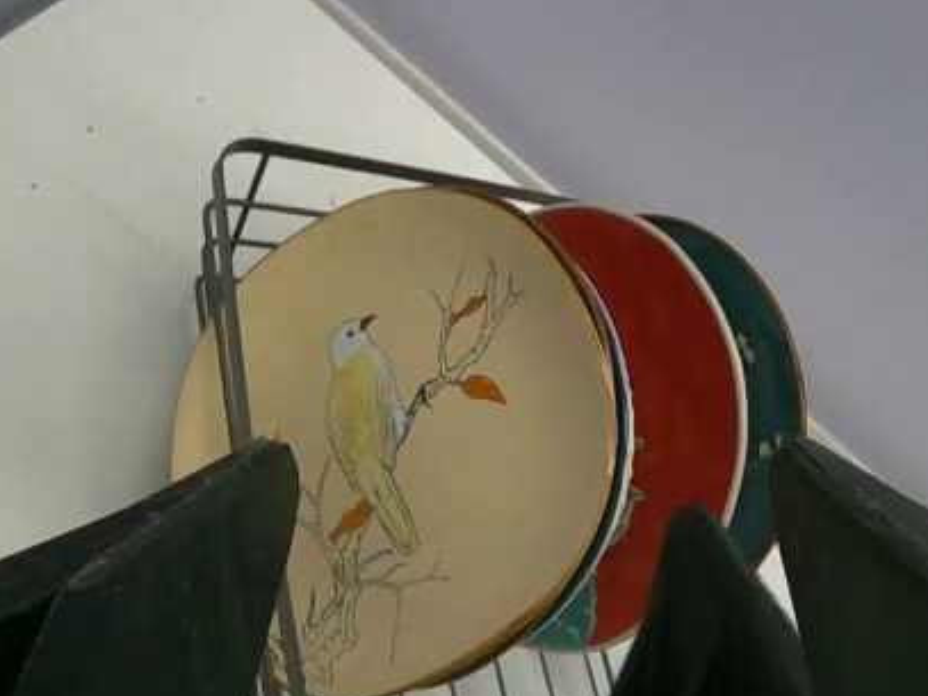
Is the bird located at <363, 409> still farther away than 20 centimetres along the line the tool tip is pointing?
No.

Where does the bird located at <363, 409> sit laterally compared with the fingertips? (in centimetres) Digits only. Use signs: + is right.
-7.6

